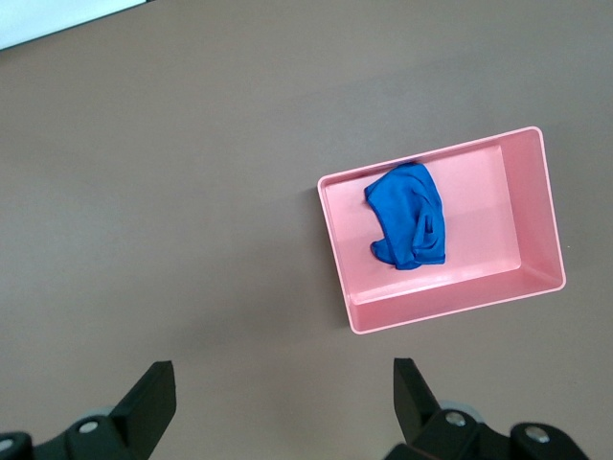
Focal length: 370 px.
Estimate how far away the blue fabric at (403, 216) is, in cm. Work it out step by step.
Physical span ≈ 10.3 cm
Edges: (378, 219), (442, 212)
Apparent span = √((442 - 378)² + (219 - 212)²) = 64 px
Distance = focal length × physical span / apparent span = 370 × 10.3 / 64 = 59.5 cm
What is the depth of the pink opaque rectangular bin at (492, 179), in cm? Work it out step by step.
Physical span ≈ 33.5 cm
Edges: (335, 258), (552, 206)
Apparent span = √((552 - 335)² + (258 - 206)²) = 223 px
Distance = focal length × physical span / apparent span = 370 × 33.5 / 223 = 55.6 cm
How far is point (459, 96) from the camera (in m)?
0.60
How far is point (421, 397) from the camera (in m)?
0.12
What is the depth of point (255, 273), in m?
0.65
